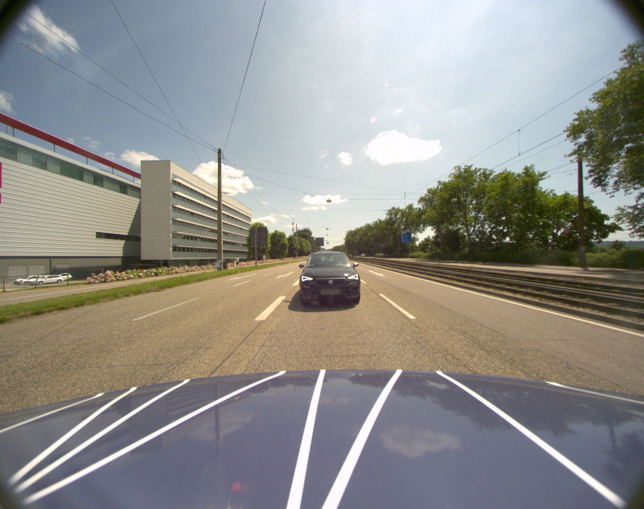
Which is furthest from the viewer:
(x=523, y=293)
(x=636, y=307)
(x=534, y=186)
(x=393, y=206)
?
(x=393, y=206)

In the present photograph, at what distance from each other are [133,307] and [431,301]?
10301 millimetres

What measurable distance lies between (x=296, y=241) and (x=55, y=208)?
2057 inches

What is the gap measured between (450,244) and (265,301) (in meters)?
52.3

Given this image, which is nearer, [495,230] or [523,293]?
[523,293]

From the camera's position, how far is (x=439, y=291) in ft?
30.6

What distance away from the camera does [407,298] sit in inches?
318

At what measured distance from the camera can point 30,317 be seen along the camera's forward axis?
6446 millimetres

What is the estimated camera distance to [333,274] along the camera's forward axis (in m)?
6.12

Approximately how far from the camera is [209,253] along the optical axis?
7357 centimetres

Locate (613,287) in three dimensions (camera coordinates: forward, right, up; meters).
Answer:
(9.92, 12.74, -1.33)

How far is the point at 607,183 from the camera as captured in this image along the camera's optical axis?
20.2 metres

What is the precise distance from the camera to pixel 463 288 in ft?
34.2

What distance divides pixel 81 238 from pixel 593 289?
3095 inches

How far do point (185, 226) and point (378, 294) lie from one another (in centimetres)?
6701

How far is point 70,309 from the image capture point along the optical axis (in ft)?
24.3

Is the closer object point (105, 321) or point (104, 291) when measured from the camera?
point (105, 321)

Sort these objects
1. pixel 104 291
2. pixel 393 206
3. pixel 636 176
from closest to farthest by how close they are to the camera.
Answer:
1. pixel 104 291
2. pixel 636 176
3. pixel 393 206

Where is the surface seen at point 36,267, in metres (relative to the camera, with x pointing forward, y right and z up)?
(43.59, -55.26, -2.02)

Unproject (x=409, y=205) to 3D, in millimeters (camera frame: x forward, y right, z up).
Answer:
(74741, 28547, 17046)

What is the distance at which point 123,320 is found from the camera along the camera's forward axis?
20.7 ft

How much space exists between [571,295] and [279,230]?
2145 inches
